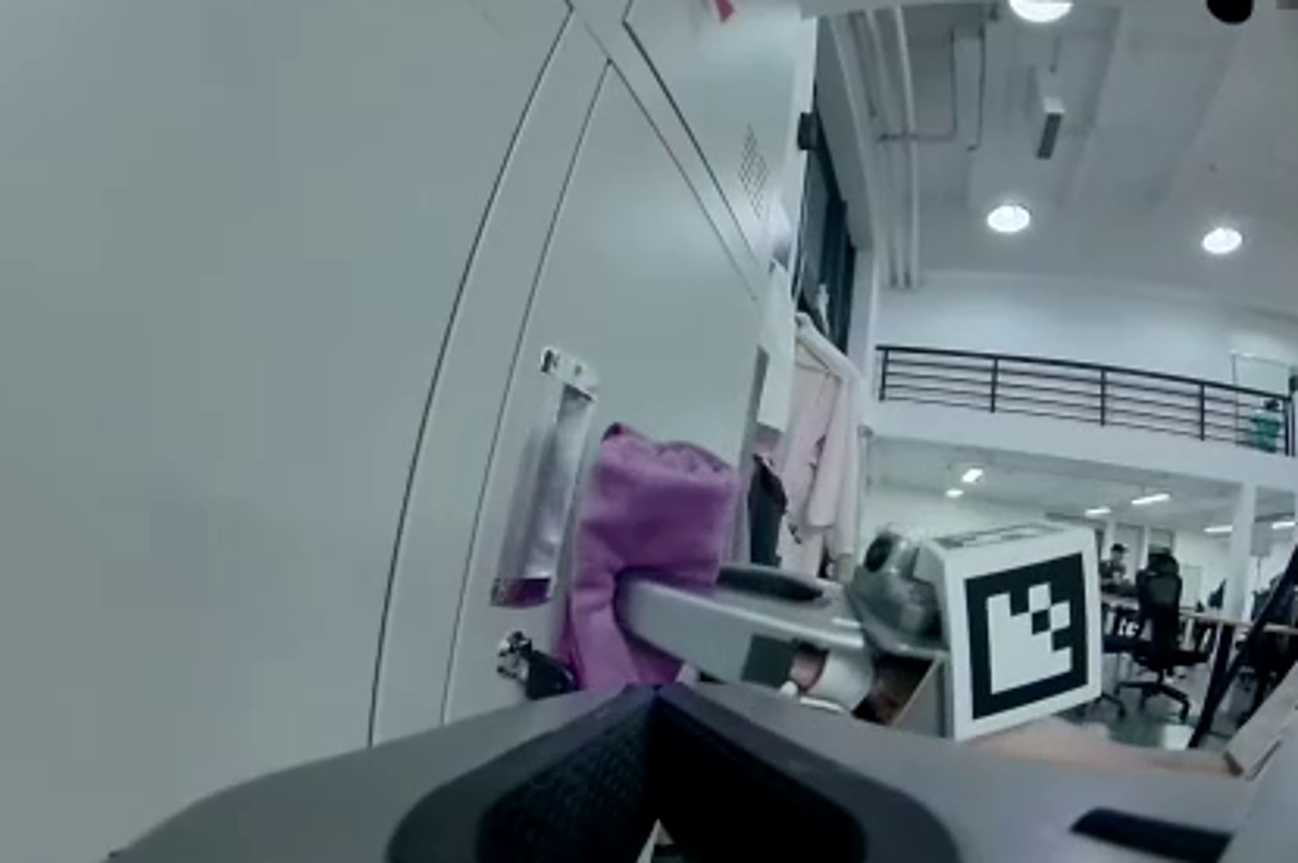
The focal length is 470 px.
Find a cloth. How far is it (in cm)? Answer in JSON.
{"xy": [655, 517], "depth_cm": 18.5}
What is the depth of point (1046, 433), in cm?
552.8
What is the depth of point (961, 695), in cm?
13.6
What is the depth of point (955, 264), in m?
6.14
